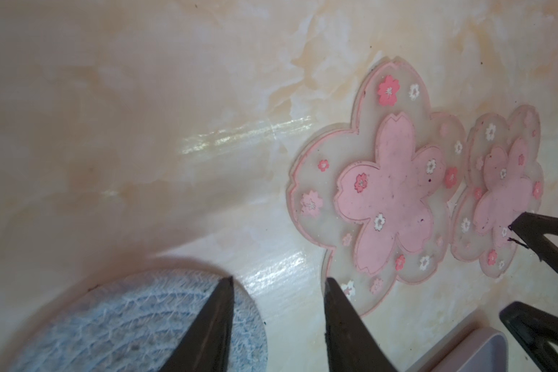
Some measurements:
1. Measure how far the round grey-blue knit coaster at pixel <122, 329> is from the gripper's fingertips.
Estimated at 0.069 m.
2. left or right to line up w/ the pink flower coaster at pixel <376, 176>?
Right for the pink flower coaster at pixel <376, 176>.
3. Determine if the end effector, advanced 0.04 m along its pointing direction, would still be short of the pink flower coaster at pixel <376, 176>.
Yes
